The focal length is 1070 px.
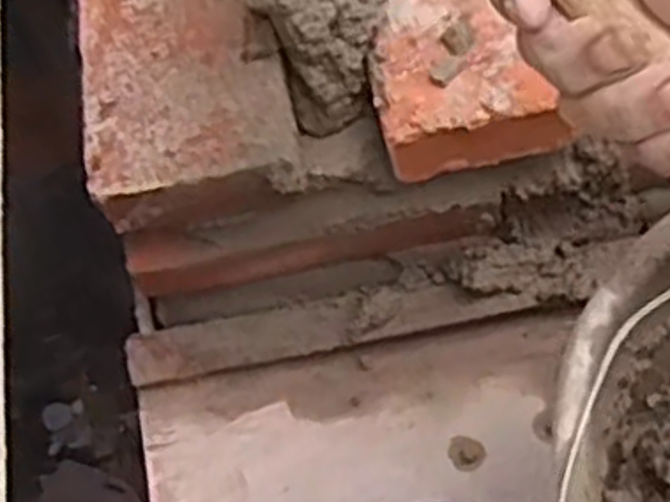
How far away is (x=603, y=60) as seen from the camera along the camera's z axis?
1.114 ft

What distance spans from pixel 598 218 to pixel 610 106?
234mm

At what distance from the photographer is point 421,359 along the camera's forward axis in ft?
1.933

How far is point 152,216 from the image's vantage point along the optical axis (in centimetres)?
51.6

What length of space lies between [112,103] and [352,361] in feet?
0.617

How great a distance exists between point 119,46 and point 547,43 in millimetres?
248

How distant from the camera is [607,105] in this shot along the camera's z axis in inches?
13.58

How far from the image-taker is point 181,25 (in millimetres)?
530

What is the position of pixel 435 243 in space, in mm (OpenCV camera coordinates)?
(55, -4, 576)

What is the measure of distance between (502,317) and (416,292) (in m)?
0.053

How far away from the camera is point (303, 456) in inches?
22.92

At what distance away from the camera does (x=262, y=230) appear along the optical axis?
546 mm

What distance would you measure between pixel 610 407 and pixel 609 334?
7.4 cm

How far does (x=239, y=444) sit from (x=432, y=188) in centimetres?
17.8

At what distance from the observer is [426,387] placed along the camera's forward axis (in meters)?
0.585

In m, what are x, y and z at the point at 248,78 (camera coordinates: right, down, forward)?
(-0.040, -0.080, 0.507)

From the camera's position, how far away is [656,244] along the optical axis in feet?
1.405

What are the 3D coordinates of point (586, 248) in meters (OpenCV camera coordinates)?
(0.137, -0.001, 0.576)
